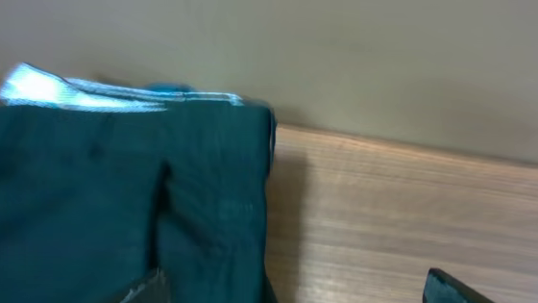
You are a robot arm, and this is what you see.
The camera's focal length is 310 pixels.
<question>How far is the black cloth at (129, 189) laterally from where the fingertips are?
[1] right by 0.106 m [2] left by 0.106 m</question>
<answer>2</answer>
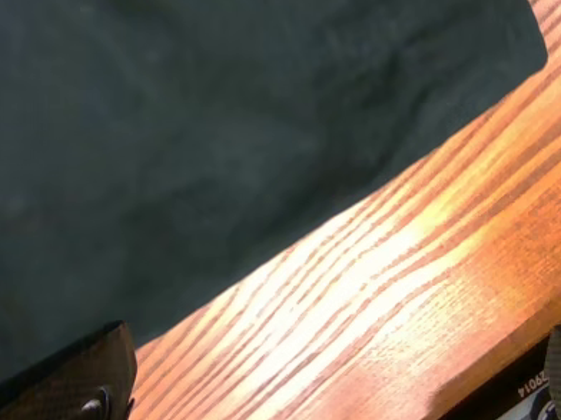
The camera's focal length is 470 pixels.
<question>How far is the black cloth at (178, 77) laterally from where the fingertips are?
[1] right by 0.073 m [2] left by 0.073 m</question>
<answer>2</answer>
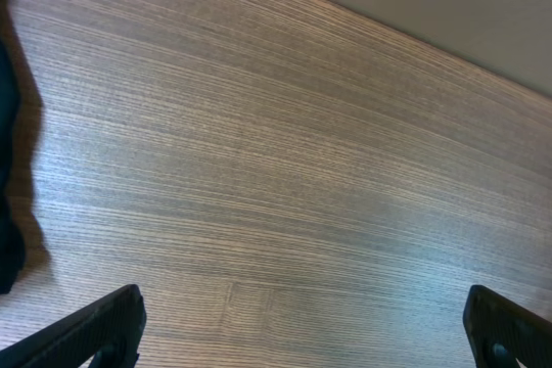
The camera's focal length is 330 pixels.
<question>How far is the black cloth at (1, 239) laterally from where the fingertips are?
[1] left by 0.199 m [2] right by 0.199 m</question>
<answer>1</answer>
